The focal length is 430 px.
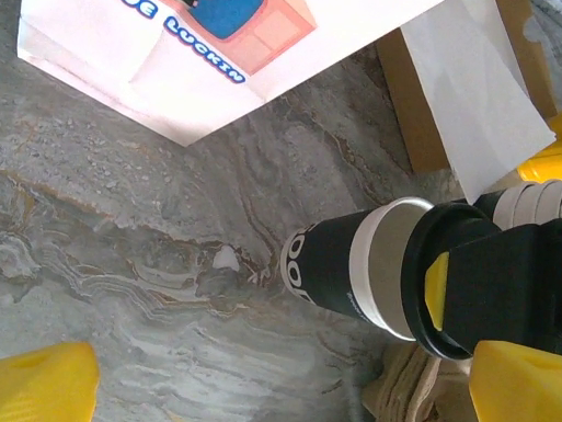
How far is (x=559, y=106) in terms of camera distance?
2.112 feet

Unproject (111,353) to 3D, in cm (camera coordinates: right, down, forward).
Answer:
(-10.7, 9.0, 26.9)

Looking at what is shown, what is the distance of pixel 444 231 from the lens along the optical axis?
9.33 inches

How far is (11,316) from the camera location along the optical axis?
241 millimetres

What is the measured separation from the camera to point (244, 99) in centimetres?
21.6

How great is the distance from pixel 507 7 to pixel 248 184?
0.412m

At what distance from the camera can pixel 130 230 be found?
11.08 inches

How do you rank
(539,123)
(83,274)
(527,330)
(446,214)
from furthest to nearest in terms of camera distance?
(539,123)
(83,274)
(446,214)
(527,330)

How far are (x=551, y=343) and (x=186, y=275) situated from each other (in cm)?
21.9

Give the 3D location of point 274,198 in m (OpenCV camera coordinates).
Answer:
(-0.005, -0.010, 0.345)

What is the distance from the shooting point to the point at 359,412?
0.379 m

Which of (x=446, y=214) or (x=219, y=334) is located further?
(x=219, y=334)

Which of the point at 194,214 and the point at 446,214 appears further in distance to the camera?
the point at 194,214

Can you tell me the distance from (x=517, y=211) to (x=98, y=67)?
31.7cm

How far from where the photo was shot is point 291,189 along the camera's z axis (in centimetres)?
35.6

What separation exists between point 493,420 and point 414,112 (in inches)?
14.38

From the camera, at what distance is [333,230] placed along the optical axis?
0.292 metres

